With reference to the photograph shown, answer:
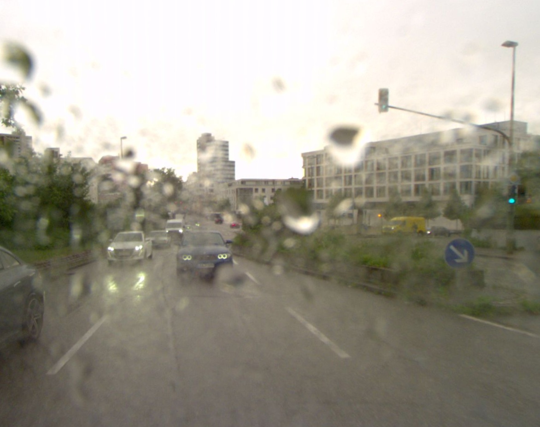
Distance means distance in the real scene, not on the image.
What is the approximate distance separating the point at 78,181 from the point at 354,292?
721 inches

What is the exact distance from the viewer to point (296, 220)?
21527 mm

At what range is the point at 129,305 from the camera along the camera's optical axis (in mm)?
8557

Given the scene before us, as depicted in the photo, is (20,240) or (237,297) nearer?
(237,297)

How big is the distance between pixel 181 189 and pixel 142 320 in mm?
54026

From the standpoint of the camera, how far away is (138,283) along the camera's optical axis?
11.7 meters

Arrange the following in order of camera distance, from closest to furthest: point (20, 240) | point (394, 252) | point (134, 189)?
point (394, 252)
point (20, 240)
point (134, 189)

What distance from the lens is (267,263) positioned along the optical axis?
639 inches

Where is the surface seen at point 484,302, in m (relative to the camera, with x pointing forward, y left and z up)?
(8.26, -3.69, -1.61)

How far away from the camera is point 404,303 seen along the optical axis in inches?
330

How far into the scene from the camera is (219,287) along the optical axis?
443 inches

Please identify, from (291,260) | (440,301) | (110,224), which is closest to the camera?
(440,301)

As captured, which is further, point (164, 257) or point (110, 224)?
point (110, 224)

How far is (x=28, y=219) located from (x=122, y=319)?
14167 mm

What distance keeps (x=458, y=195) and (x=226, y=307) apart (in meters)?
79.0

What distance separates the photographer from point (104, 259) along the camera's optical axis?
2060cm

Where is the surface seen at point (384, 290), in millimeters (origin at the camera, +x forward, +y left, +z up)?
(9767, -2383, -1705)

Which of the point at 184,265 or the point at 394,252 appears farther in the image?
the point at 184,265

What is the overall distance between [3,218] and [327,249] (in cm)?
1270

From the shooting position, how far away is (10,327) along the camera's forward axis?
453 centimetres

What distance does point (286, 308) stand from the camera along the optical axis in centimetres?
827

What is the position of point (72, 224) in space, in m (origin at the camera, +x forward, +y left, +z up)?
(23.95, 12.24, -0.64)

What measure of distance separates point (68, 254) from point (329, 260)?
11.8m
